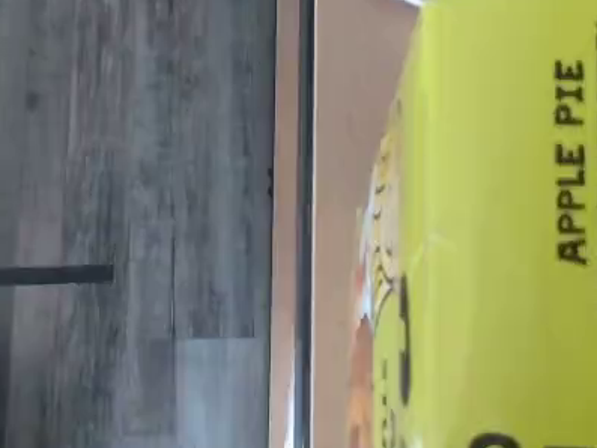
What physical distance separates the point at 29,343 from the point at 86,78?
29.9 cm

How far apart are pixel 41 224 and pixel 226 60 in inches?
10.88

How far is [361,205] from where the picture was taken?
0.275m

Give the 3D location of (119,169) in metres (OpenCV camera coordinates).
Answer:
(-0.198, -0.061, 1.010)

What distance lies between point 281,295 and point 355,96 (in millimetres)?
649

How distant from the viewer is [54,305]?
3.202 ft

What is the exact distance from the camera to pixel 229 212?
1007mm

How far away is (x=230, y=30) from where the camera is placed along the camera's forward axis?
105.1 cm

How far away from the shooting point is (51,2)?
1047mm

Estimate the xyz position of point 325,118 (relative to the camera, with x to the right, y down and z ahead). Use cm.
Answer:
(0.8, -3.3, 28.2)

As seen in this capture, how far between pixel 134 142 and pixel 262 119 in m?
0.145

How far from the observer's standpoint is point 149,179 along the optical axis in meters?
1.010

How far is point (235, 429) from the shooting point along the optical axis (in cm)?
95.8

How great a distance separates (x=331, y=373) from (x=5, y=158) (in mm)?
821

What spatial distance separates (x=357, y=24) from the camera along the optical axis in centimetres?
28.8

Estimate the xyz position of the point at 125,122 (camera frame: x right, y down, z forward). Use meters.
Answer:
(-0.194, -0.114, 1.022)

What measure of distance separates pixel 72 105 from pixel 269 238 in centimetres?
26.6

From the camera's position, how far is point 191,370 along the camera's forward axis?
96.9 cm
